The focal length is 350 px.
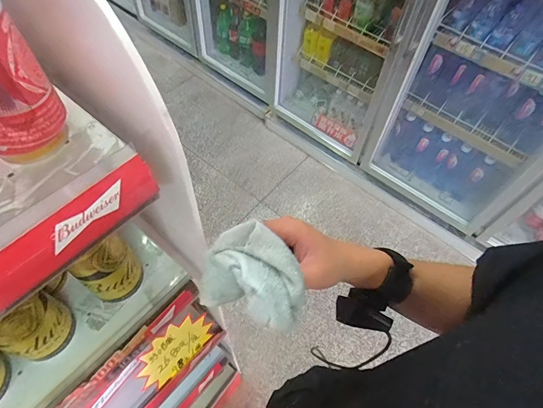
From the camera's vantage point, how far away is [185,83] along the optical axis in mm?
2434

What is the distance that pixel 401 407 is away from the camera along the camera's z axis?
313 mm

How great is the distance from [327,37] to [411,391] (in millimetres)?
1587

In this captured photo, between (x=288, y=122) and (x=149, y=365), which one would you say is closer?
(x=149, y=365)

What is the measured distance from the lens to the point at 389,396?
325 mm

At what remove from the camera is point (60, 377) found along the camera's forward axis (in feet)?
1.38

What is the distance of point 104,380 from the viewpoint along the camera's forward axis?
0.41m

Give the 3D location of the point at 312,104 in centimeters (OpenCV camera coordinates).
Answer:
(22.4, -54.7, 192.1)

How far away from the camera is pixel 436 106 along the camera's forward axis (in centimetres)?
147.2

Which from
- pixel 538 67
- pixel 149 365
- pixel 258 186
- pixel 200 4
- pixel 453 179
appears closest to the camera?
pixel 149 365

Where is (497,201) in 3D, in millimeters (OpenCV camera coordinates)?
(960, -11, 1483)

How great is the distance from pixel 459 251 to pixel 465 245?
0.05m

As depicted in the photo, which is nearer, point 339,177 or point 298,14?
point 298,14

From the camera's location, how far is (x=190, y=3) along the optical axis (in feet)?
6.78

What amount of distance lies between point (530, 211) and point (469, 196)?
0.23 metres

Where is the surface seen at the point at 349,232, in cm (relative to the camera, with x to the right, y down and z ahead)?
(39.4, 14.5, 175.1)

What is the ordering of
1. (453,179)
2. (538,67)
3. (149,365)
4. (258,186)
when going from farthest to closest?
(258,186) > (453,179) > (538,67) > (149,365)

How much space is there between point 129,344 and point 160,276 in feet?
0.30

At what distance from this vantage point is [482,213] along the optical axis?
1541mm

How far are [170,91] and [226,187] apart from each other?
1097mm

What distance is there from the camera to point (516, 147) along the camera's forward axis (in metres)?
1.30

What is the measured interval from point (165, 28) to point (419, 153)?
182.6 centimetres

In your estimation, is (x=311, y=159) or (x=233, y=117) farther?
(x=233, y=117)
